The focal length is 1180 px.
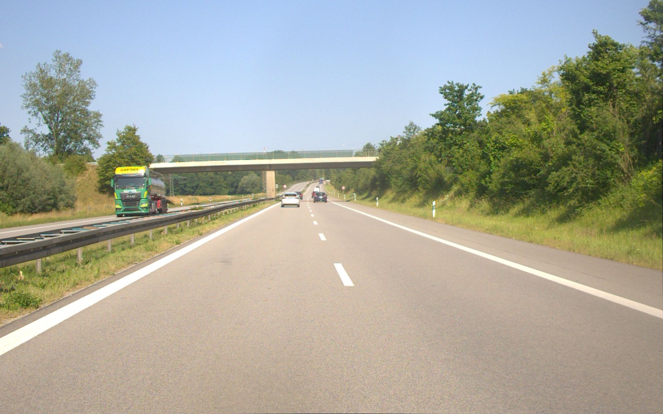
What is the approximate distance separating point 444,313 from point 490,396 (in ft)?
19.1

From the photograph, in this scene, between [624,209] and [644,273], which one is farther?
[624,209]

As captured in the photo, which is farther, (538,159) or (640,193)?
(538,159)

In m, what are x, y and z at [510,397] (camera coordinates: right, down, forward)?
(1.34, 1.42, 8.72)

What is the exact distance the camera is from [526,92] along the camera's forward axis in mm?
77405

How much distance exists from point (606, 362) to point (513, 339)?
1.66m

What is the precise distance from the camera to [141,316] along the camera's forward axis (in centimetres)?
1407

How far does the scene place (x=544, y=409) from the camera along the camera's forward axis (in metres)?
8.21

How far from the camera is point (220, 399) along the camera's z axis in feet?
28.3

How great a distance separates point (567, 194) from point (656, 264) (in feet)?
94.0

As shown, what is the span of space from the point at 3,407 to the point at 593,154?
4251cm

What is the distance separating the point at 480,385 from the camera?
9.25 metres

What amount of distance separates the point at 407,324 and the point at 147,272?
29.7 ft

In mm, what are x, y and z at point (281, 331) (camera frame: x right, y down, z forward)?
(-512, 1373, 12731)

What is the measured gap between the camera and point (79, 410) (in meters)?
8.13

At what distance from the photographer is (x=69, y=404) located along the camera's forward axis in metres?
8.39

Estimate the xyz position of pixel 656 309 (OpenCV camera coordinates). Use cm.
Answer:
(426, 138, 1538)

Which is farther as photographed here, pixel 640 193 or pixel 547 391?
pixel 640 193

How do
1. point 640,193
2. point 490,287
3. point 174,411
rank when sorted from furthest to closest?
point 640,193 > point 490,287 > point 174,411

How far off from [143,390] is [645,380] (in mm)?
4006

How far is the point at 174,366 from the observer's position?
33.4ft

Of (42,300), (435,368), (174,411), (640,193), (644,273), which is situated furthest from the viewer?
(640,193)

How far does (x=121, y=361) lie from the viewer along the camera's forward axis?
10.5 metres
